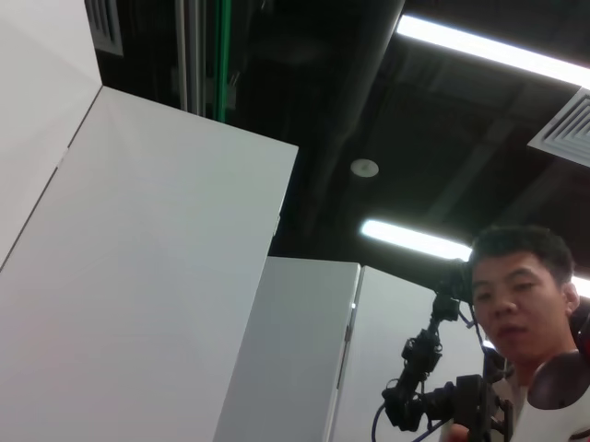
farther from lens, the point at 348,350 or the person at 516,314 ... point at 348,350
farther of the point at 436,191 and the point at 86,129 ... point at 436,191
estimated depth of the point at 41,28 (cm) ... 75.9
